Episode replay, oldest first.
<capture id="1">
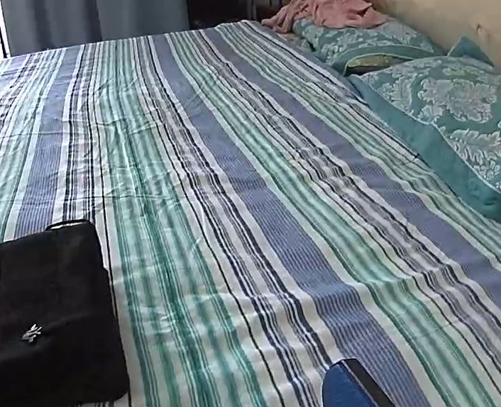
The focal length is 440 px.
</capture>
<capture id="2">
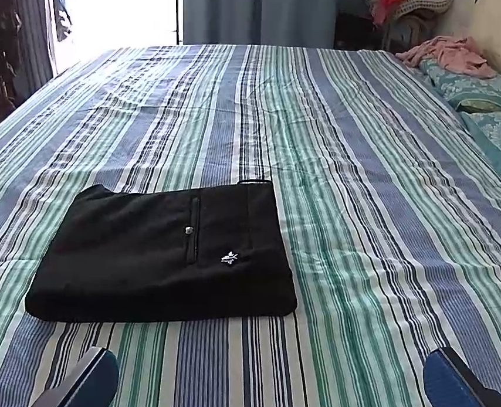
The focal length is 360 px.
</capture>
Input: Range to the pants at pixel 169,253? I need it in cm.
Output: 41.4
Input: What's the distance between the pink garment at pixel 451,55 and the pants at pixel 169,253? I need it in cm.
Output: 145.2
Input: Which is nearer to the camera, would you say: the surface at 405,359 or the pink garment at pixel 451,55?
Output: surface at 405,359
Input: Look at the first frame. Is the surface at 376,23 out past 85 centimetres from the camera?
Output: Yes
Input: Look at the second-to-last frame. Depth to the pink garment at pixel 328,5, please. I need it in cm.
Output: 140.7
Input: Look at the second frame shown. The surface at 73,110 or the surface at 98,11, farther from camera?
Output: surface at 98,11
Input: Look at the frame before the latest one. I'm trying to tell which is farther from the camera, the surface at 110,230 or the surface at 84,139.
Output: surface at 84,139
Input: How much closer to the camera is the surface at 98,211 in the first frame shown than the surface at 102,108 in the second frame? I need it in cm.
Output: 36.7
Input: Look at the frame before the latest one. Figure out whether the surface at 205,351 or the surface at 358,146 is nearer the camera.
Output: surface at 205,351
